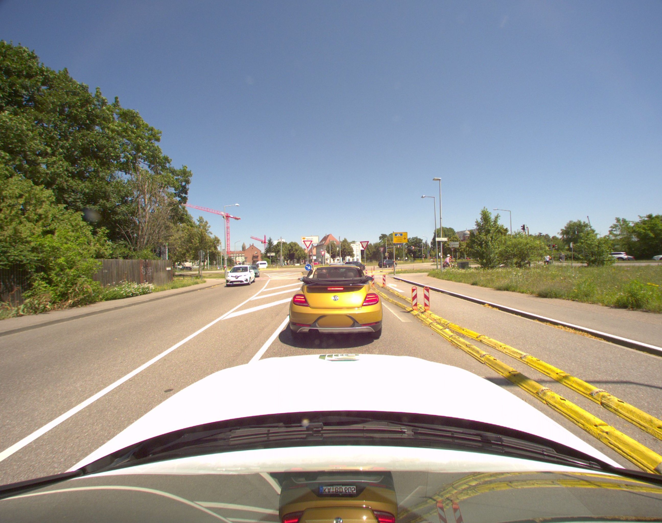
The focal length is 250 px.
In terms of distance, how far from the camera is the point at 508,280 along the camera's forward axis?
10.7 meters

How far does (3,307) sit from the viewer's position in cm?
823

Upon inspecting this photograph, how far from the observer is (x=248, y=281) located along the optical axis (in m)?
19.1

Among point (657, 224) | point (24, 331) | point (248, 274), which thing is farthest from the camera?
point (657, 224)

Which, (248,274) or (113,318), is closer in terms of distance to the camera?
(113,318)

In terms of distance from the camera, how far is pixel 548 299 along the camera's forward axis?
8096 millimetres

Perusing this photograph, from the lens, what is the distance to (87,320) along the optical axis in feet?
26.1

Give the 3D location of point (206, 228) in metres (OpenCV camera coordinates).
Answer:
(-19.41, -4.66, 37.32)

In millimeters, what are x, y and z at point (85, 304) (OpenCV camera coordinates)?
(-10776, 1902, 10668)

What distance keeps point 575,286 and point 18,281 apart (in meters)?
19.7

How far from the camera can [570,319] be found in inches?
225

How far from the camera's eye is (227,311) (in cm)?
829

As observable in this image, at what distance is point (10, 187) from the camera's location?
34.6 feet

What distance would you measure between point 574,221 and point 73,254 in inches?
4086

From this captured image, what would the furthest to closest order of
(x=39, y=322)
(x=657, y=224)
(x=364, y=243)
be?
(x=657, y=224) → (x=364, y=243) → (x=39, y=322)

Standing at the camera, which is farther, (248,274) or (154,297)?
(248,274)

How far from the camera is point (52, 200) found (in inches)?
447

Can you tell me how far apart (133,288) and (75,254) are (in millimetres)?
3445

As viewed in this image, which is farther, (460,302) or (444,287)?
(444,287)

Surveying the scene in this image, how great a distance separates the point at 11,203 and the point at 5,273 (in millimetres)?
4465

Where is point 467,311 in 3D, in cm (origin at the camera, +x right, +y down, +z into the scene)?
(390, 150, 731)

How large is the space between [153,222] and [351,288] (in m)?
18.8

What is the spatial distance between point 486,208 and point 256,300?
22.7 meters
